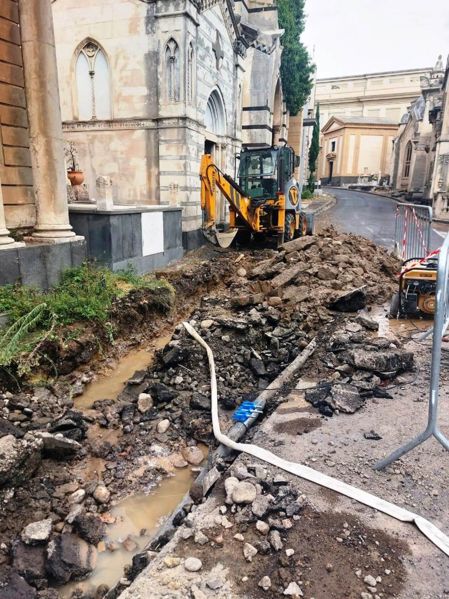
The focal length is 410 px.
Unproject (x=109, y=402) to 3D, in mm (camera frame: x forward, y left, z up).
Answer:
(5258, 1463, -1314)

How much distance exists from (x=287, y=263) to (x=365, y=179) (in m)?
45.1

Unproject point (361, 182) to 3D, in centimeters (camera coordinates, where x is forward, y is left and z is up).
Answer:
(5019, -1659, 1418)

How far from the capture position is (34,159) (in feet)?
23.6

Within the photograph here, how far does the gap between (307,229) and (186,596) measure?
13.9 metres

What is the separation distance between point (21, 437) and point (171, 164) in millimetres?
9603

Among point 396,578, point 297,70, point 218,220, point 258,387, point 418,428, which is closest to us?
point 396,578

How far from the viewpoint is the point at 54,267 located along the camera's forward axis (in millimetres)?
7207

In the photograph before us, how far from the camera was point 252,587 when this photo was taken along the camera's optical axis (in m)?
2.44

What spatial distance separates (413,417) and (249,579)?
7.85 feet

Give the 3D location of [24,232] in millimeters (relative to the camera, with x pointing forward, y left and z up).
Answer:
(7262, 3512, 1177)

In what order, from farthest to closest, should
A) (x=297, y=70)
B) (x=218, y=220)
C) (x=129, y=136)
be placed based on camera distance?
(x=297, y=70) → (x=218, y=220) → (x=129, y=136)

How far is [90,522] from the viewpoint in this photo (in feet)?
11.0

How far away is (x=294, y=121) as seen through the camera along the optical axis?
29797mm

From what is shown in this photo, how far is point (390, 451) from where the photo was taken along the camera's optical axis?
3.57m

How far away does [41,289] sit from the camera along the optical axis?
6887 mm

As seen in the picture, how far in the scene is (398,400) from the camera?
14.5 feet

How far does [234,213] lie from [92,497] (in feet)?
33.2

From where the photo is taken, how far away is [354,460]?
3494 mm

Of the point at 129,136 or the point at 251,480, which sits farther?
the point at 129,136

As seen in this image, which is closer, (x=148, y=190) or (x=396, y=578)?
(x=396, y=578)

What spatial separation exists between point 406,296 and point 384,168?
48.6 m

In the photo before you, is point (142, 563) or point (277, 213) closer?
point (142, 563)
